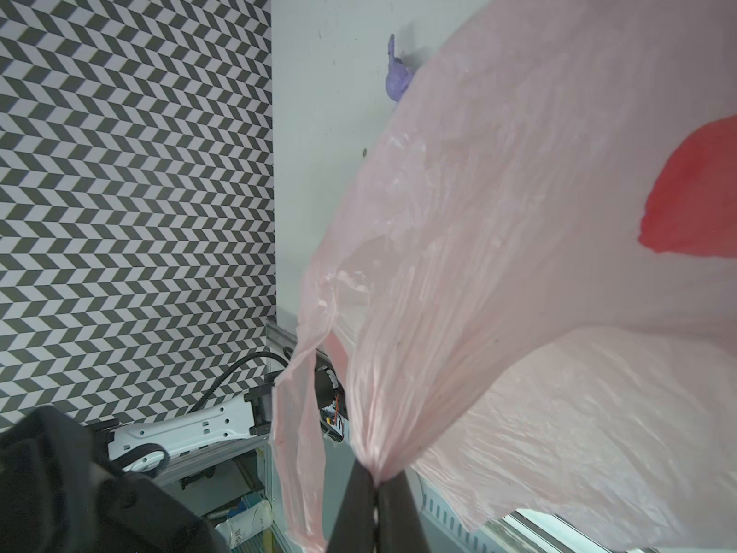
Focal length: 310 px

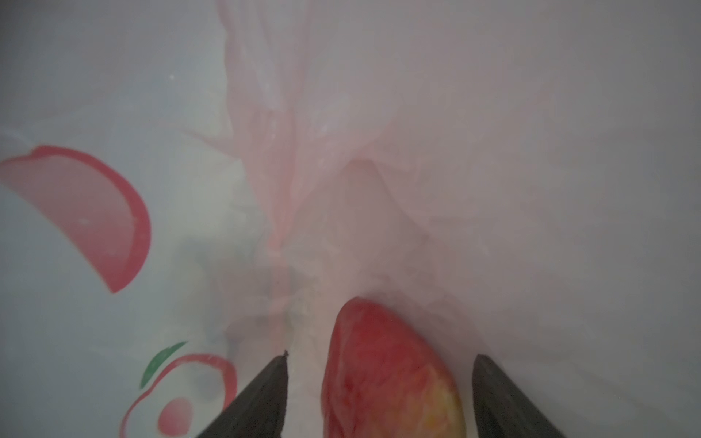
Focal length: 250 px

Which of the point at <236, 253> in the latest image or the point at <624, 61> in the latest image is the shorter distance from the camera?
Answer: the point at <624, 61> in the latest image
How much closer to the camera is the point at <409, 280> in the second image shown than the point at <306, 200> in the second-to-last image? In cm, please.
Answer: 45.9cm
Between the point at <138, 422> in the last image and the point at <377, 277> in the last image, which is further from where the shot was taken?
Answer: the point at <138, 422> in the last image
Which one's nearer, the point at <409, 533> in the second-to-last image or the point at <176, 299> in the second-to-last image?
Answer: the point at <409, 533> in the second-to-last image
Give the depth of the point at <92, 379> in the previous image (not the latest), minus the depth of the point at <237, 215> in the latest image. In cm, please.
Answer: 41.0cm
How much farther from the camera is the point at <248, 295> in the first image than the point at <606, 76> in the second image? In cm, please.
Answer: 66.9cm
